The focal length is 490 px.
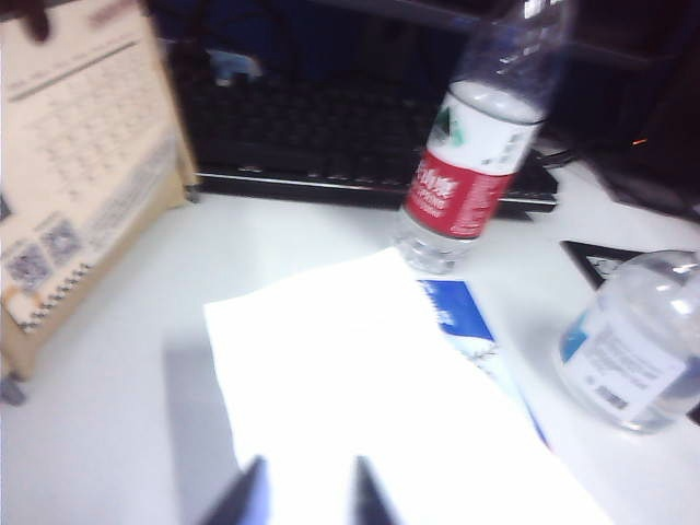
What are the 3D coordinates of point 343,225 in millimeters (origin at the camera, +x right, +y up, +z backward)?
(-12, 31, -401)

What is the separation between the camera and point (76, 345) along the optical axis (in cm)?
24.8

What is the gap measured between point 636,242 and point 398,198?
0.957 feet

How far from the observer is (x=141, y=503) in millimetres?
201

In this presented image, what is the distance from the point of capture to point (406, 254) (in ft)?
1.259

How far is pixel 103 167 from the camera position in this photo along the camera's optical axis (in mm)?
267

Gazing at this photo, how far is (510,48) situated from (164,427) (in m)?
0.277

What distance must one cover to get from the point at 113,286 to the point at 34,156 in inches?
3.36

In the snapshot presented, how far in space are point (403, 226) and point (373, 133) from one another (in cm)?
11.4

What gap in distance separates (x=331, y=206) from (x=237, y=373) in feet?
0.776

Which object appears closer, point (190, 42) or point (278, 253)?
point (278, 253)

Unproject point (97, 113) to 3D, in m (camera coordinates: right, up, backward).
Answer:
(-0.137, 0.079, -0.261)

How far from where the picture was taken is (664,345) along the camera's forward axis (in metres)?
0.277

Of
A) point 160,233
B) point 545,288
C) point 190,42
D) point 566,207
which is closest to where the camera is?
point 160,233

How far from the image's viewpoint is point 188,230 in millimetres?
340

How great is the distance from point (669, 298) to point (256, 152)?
0.953ft

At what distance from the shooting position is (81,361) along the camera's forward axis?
24.1 centimetres

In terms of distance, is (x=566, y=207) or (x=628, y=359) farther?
(x=566, y=207)

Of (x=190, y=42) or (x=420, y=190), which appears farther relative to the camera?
(x=190, y=42)

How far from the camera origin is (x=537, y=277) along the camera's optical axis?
0.427 metres

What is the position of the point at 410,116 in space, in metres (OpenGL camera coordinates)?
(0.051, 0.147, -0.496)

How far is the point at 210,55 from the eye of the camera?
496 mm

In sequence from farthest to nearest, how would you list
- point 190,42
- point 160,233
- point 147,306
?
point 190,42 > point 160,233 > point 147,306
